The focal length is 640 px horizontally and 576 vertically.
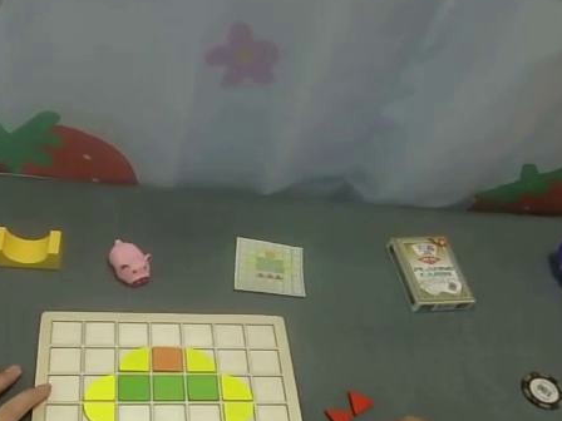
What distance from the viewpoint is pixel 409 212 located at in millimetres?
779

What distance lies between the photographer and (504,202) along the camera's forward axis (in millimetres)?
810

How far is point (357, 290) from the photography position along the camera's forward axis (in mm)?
653

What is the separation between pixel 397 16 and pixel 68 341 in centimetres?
42.7

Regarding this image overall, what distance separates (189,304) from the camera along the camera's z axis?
0.59 m

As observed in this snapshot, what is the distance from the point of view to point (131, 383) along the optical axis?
0.52 m

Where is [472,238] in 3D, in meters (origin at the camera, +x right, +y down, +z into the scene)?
(0.208, 0.037, 0.755)

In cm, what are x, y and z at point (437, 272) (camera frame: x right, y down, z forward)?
(15.4, 7.0, 67.2)

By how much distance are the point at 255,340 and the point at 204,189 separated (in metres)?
0.23

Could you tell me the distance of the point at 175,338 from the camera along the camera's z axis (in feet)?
1.84

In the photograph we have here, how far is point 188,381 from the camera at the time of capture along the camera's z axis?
0.53 meters

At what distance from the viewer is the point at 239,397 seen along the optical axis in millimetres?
531

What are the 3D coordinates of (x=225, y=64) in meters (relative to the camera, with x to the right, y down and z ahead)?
(-0.052, -0.146, 0.612)

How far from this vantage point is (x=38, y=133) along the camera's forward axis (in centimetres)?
63.1
